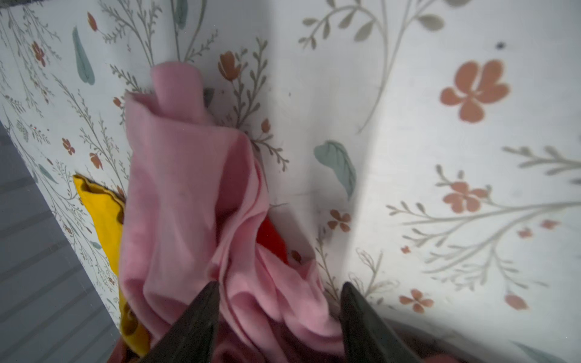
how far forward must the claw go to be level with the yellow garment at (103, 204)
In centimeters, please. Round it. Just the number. 11
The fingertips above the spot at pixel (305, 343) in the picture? yes
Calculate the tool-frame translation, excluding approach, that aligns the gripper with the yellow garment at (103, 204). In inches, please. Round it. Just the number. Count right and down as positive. -7, 1
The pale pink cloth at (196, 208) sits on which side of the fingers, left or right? left
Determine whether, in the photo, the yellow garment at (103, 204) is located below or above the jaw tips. above
